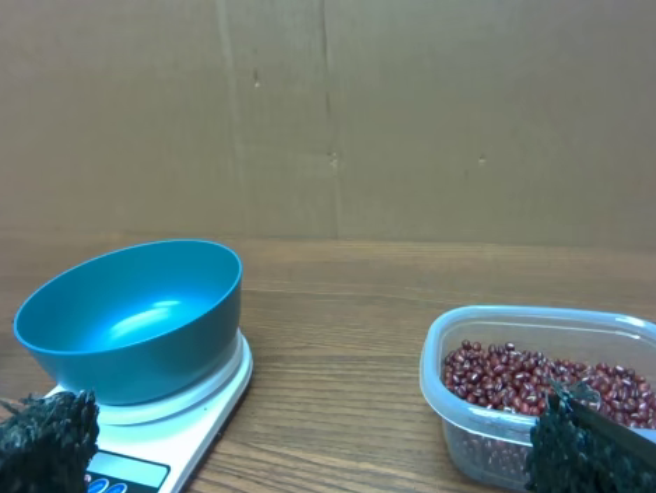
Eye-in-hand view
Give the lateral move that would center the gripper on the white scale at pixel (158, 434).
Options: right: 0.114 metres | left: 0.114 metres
left: 0.114 metres
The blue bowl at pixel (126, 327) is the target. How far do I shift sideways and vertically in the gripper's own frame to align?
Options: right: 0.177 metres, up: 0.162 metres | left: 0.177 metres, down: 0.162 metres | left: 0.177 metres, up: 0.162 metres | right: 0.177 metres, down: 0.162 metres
left: 0.177 metres, down: 0.162 metres
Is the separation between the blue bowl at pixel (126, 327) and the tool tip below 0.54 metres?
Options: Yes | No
Yes
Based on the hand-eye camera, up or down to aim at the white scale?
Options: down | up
down
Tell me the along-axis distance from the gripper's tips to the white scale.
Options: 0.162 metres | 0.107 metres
0.162 metres
